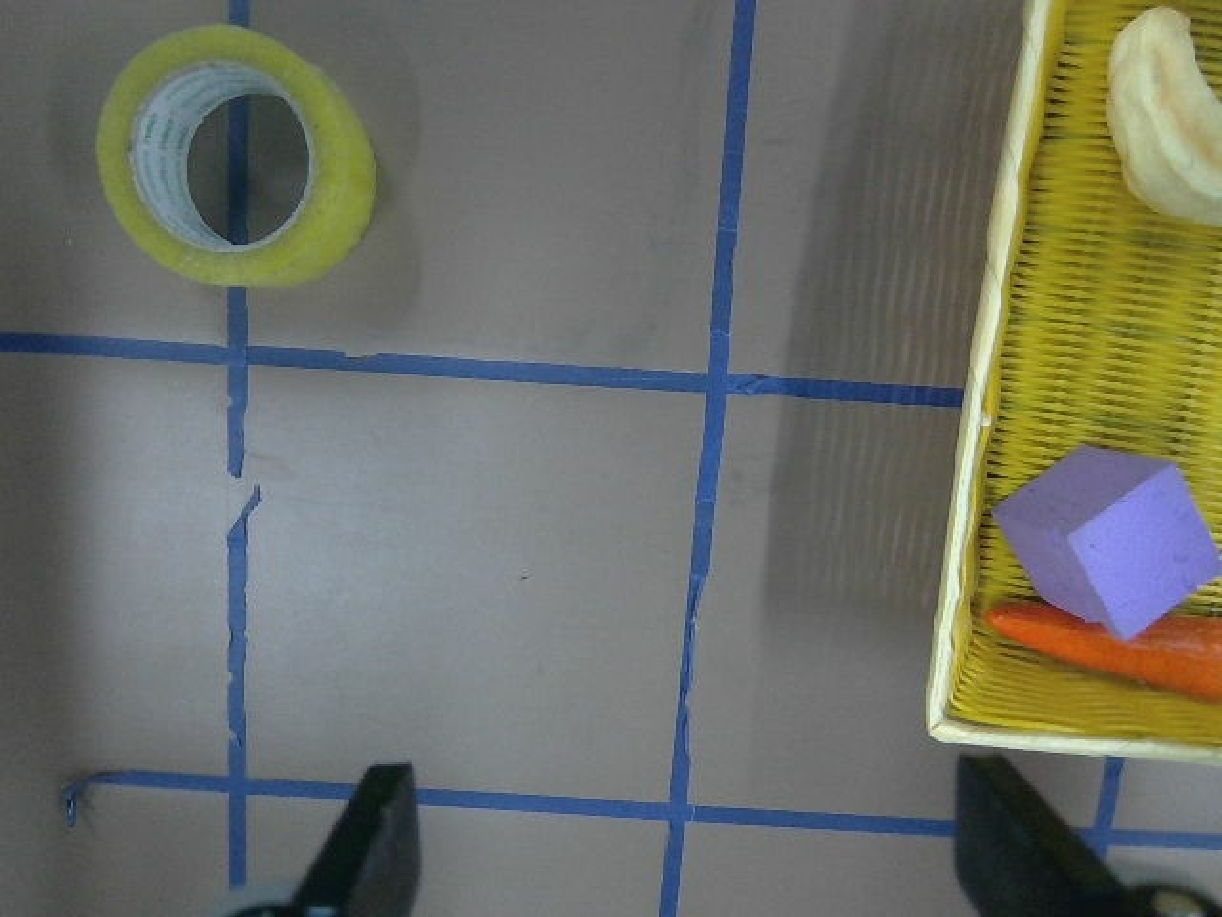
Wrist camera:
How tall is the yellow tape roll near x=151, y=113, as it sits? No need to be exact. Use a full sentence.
The yellow tape roll near x=151, y=113 rises 50 millimeters from the table.
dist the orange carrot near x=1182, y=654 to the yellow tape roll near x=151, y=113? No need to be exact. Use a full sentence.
The distance from the orange carrot near x=1182, y=654 to the yellow tape roll near x=151, y=113 is 547 millimeters.
